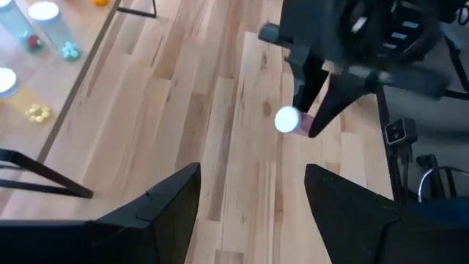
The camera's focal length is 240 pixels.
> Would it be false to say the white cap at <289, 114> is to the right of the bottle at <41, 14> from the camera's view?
no
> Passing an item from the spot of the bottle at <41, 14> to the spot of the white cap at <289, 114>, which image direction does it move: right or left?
right
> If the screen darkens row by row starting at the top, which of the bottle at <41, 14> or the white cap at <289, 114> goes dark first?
the bottle
